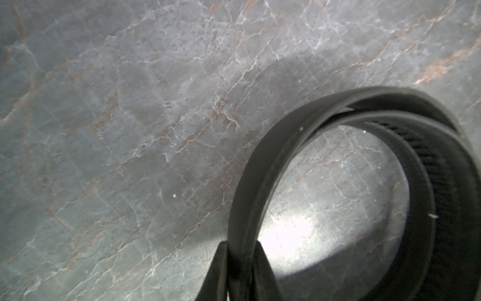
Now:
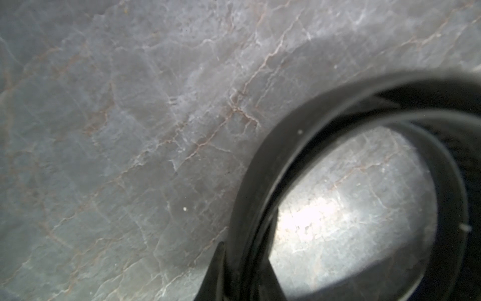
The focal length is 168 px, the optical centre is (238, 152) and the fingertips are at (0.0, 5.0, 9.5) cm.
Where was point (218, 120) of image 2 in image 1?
[204, 121]
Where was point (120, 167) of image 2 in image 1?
[120, 158]
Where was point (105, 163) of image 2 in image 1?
[108, 154]
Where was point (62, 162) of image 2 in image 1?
[71, 153]
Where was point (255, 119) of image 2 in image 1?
[234, 120]
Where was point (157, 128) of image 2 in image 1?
[153, 126]
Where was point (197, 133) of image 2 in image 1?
[186, 131]
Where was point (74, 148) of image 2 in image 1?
[82, 141]
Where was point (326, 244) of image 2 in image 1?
[296, 230]
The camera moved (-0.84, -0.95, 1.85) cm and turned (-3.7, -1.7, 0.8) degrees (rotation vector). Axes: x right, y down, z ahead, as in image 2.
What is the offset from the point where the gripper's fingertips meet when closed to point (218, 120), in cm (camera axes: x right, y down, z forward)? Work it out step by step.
Same point in image 1: (204, 121)
Lens distortion: small
Without the rotation = (204, 121) rotated by (3.7, 1.7, -0.8) degrees = (208, 110)
Shift in x = 208 − 218 = -10 px
Pixels from centre = 208 − 238 = -30 px
Depth = (focal length × move right − pixels from centre × move ahead) / shift = (168 × (-0.84) − (-30) × 1.85) / (-10) = (-141.12 − (-55.5)) / (-10) = -85.62 / (-10) = 8.6 cm
Right of the camera = (x − centre x) × depth / focal length = (218 − 238) × 8.6 / 168 = -1.0 cm
Down from the camera = (y − centre y) × depth / focal length = (120 − 152) × 8.6 / 168 = -1.6 cm
From the fingertips = (right, down, depth) − fingertips = (-1.0, -1.6, 8.6) − (0.0, 5.0, 9.5) = (-1.0, -6.6, -0.9) cm
Would the fingertips close on that exact spot? no
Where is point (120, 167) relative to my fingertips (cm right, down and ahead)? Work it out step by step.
Same point in image 1: (120, 158)
Lens distortion: small
Without the rotation = (120, 158) rotated by (3.7, 1.7, -0.8) degrees = (127, 149)
Shift in y = 149 − 167 = -18 px
Pixels from centre = 149 − 152 = -3 px
Depth = (focal length × move down − pixels from centre × move ahead) / shift = (168 × (-0.95) − (-3) × 1.85) / (-18) = (-159.6 − (-5.55)) / (-18) = -154.05 / (-18) = 8.6 cm
Right of the camera = (x − centre x) × depth / focal length = (120 − 238) × 8.6 / 168 = -6.0 cm
Down from the camera = (y − centre y) × depth / focal length = (167 − 152) × 8.6 / 168 = 0.8 cm
From the fingertips = (right, down, depth) − fingertips = (-6.0, 0.8, 8.6) − (0.0, 5.0, 9.5) = (-6.0, -4.2, -0.9) cm
Would the fingertips close on that exact spot? no
